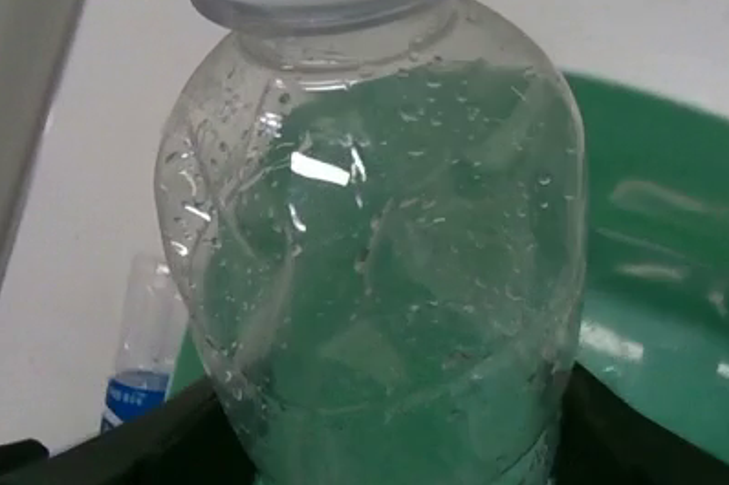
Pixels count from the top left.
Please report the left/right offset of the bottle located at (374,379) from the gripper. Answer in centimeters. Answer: 0.4 cm to the left
